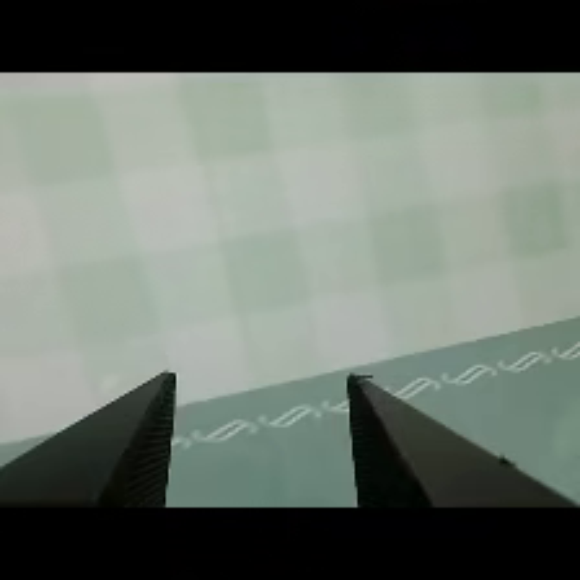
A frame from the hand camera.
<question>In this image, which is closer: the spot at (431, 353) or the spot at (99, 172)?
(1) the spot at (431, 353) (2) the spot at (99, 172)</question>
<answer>(2) the spot at (99, 172)</answer>
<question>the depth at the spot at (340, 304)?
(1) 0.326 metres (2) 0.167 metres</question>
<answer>(1) 0.326 metres</answer>
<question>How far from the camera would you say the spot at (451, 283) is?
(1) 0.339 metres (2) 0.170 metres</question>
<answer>(1) 0.339 metres</answer>
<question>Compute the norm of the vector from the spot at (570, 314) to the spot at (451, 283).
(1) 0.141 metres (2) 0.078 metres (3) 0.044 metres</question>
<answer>(2) 0.078 metres</answer>
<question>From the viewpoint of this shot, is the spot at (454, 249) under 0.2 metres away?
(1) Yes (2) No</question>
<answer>(2) No</answer>
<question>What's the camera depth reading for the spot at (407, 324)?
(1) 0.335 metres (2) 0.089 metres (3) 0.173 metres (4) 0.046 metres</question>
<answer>(1) 0.335 metres</answer>
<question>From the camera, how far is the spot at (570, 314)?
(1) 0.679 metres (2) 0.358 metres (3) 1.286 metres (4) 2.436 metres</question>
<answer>(2) 0.358 metres</answer>
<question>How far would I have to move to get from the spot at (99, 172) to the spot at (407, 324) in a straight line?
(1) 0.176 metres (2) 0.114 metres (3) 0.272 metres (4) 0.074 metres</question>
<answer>(1) 0.176 metres</answer>
